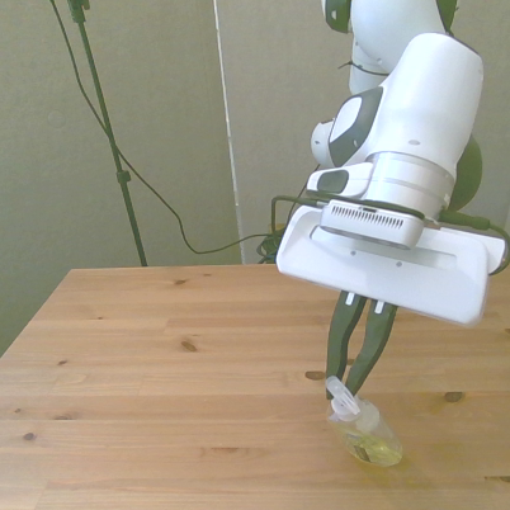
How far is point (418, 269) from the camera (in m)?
0.43
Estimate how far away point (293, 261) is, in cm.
49.0
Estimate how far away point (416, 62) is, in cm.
44.6
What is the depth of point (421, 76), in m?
0.44
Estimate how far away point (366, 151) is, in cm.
49.6
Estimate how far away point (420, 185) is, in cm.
42.9
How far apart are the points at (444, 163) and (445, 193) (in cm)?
2.6
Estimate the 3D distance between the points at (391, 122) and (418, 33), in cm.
24.0
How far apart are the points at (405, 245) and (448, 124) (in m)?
0.11
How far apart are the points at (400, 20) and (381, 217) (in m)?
0.32
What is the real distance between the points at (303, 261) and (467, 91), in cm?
20.9
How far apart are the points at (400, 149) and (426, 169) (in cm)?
3.0
